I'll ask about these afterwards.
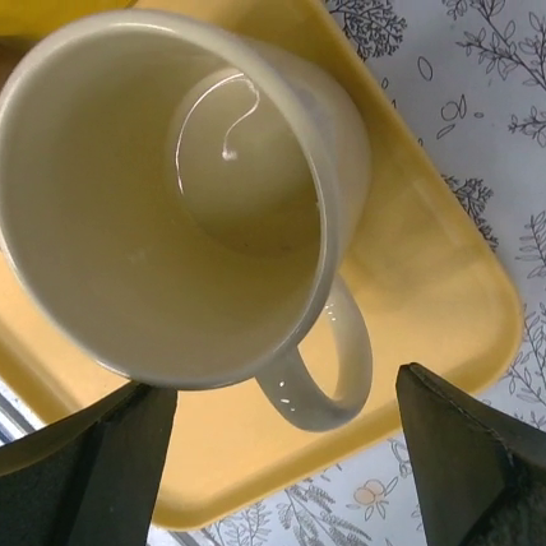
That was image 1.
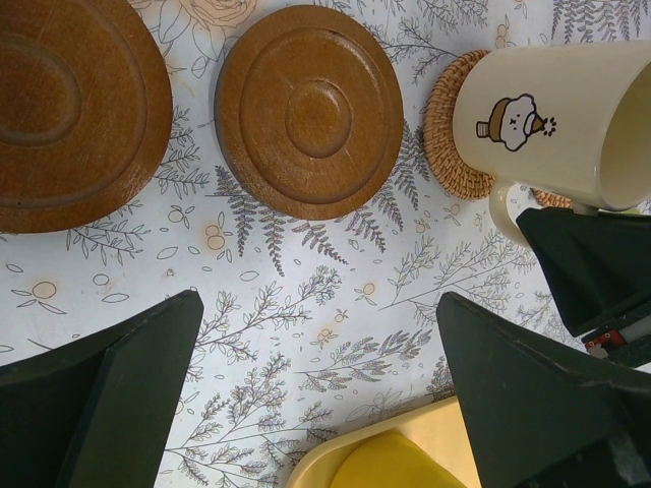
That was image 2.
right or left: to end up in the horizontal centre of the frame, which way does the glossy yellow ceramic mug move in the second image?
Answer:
Left
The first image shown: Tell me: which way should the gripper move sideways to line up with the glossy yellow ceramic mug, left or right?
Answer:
Left
